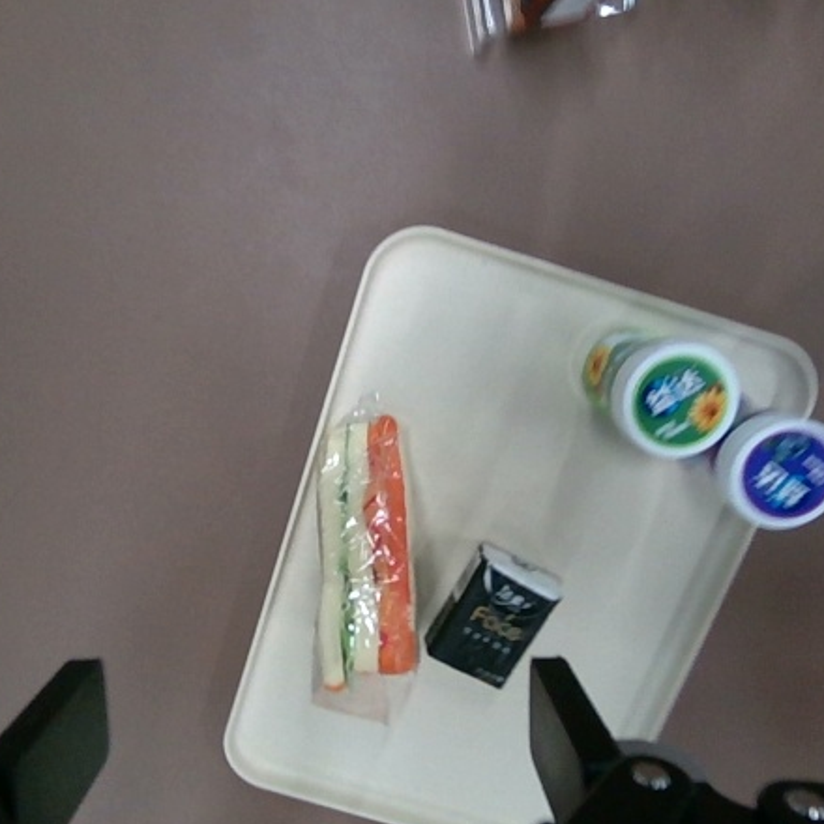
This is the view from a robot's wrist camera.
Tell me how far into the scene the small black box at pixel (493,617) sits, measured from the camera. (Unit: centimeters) The depth is 42.6 centimeters.
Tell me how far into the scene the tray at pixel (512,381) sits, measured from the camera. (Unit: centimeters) The depth is 42.1 centimeters.
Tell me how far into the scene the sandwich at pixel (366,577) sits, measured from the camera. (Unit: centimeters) The depth is 37.7 centimeters.
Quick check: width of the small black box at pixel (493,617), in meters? 0.056 meters or so.
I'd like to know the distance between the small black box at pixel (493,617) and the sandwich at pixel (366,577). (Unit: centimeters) Approximately 9.5 centimeters.
